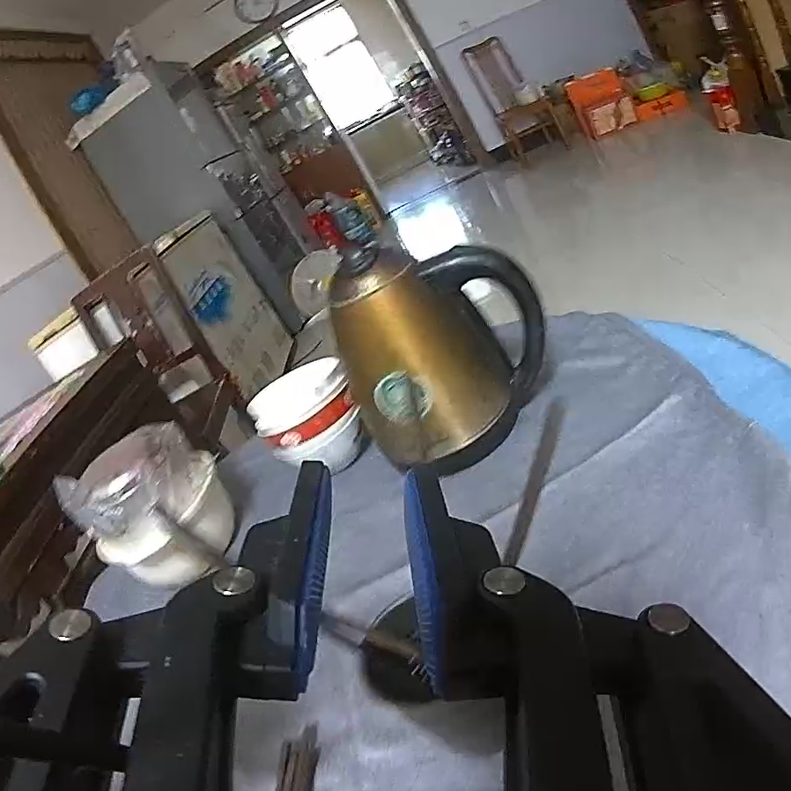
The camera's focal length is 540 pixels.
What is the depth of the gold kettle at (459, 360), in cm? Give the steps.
True span ~ 19.5 cm
Opposite edges: (341, 359), (542, 361)
Span in the image = sqrt((542 - 341)**2 + (361 - 359)**2) = 201 px
Depth = focal length * true span / span in the image = 540 * 19.5 / 201 = 52.4 cm
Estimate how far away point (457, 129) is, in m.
4.349
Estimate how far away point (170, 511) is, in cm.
52.4
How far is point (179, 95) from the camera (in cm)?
270.3
